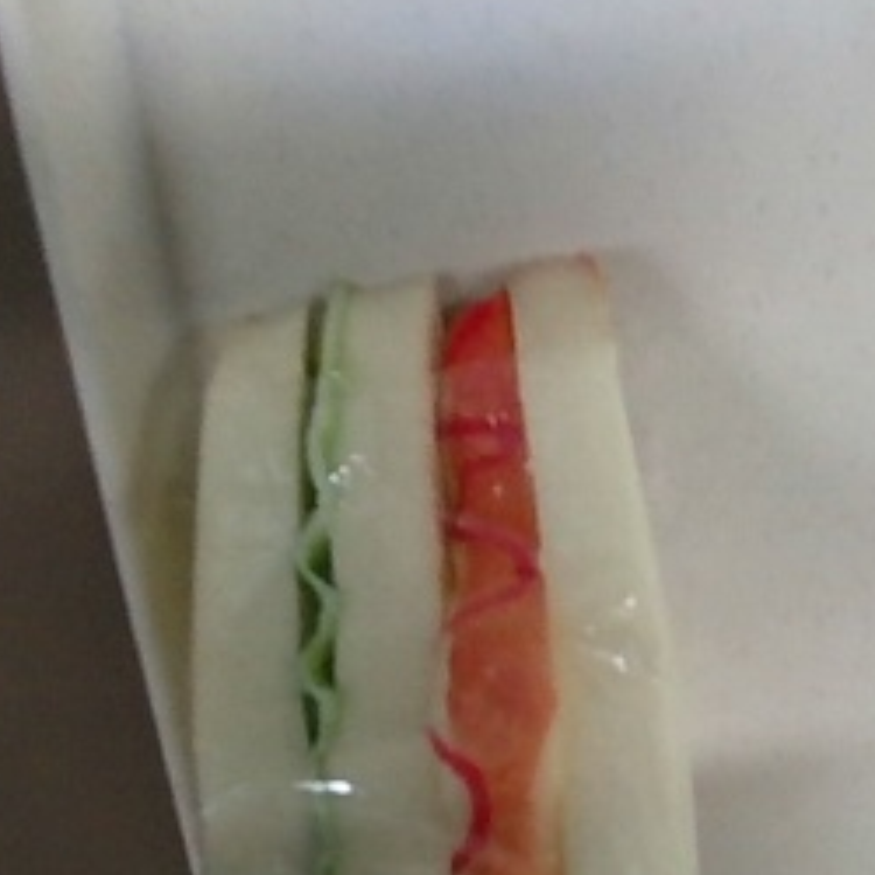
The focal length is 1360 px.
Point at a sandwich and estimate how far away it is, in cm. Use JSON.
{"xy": [446, 775], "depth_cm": 12.9}
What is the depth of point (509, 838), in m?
0.13
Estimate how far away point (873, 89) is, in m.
0.17
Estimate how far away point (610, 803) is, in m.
0.13
